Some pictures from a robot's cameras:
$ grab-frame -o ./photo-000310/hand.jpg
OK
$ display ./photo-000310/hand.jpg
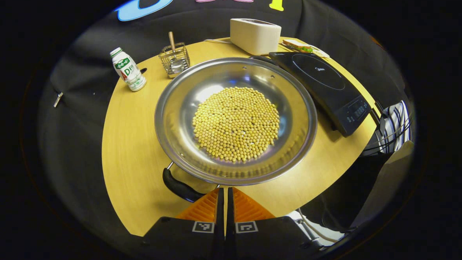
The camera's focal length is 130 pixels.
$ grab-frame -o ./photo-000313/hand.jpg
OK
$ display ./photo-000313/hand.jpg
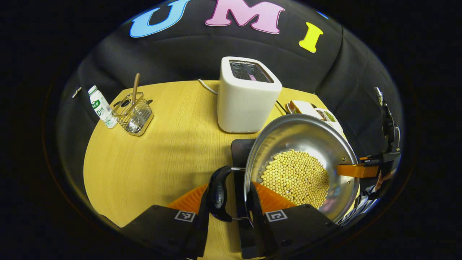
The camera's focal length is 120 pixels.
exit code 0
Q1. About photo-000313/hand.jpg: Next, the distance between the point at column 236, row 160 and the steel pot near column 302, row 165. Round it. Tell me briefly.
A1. Around 0.14 m, point to point.

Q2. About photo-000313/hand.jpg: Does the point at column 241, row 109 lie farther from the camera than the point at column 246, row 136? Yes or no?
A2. no

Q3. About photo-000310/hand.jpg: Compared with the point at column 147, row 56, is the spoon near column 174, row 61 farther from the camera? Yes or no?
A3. no

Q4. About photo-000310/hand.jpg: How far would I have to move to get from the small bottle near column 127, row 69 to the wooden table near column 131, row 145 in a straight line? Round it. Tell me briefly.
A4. About 0.26 m.

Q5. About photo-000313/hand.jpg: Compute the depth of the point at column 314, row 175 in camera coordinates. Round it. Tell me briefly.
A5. Roughly 0.19 m.

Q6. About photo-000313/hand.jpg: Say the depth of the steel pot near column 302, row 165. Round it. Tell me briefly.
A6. Close to 0.20 m.

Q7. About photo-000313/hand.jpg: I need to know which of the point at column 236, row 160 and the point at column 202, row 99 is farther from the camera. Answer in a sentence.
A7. The point at column 202, row 99 is the more distant one.

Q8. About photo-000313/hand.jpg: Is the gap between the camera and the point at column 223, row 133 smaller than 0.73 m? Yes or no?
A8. yes

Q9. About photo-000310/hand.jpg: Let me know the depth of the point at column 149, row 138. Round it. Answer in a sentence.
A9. The point at column 149, row 138 sits about 0.25 m away.

